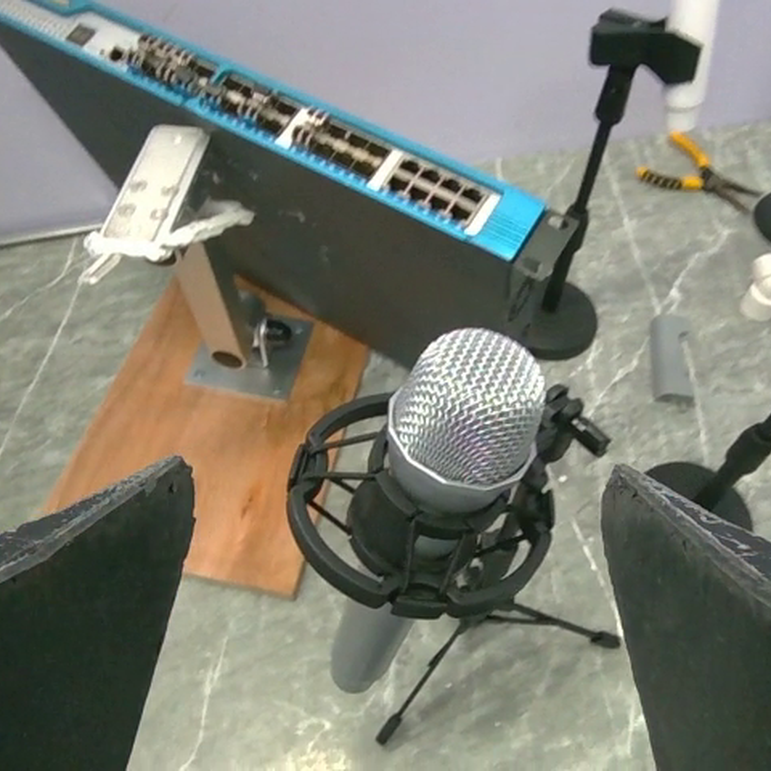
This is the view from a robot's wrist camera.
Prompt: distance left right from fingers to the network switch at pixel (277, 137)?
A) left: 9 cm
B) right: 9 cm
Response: A)

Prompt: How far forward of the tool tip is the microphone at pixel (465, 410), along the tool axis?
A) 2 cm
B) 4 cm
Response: B)

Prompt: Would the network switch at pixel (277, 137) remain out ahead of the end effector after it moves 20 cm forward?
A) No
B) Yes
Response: B)

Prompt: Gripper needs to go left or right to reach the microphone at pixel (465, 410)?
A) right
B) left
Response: A)

